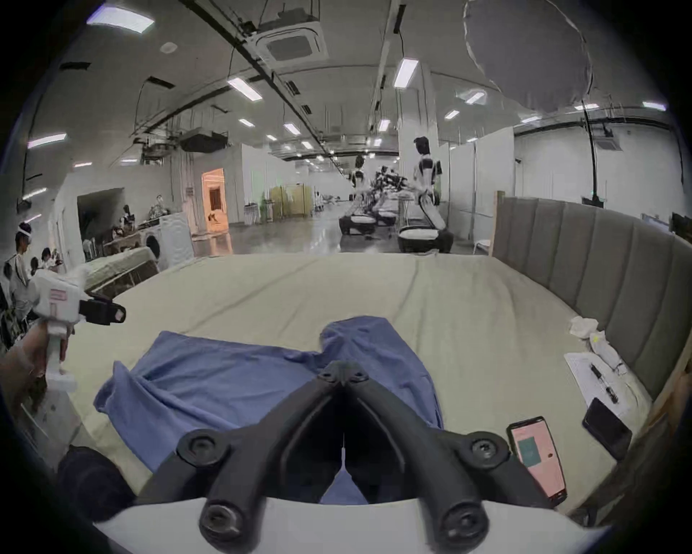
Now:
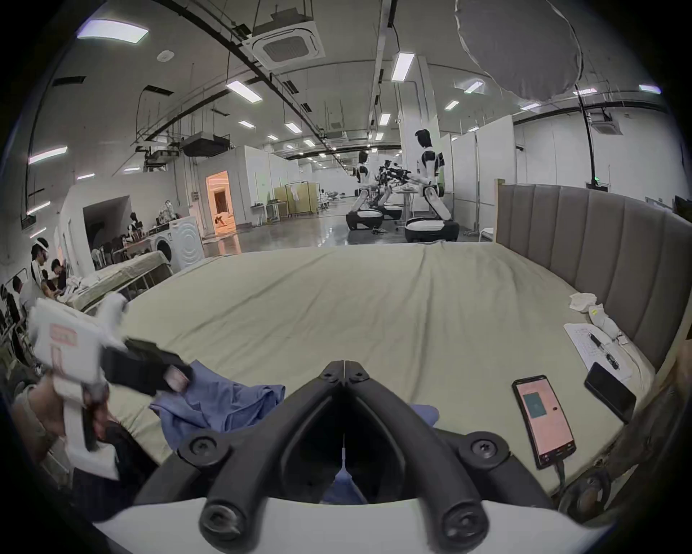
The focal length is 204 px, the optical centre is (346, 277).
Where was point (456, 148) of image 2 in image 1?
[454, 157]
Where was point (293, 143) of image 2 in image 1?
[291, 144]
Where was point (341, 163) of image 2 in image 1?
[338, 167]
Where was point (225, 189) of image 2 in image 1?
[220, 187]
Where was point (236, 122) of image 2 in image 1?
[235, 120]
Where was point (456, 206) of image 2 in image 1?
[451, 215]
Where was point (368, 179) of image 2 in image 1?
[364, 184]
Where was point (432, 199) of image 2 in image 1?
[427, 207]
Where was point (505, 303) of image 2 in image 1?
[502, 326]
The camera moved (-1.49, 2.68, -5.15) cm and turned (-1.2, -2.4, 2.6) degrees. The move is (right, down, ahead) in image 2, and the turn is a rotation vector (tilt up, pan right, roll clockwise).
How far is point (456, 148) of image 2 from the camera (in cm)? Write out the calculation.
Same point in image 1: (454, 157)
Lens distortion: too large to triangulate
Depth ≈ 300.2 cm
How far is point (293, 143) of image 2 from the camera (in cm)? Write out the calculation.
Same point in image 1: (291, 144)
Lens distortion: too large to triangulate
Depth ≈ 695.6 cm
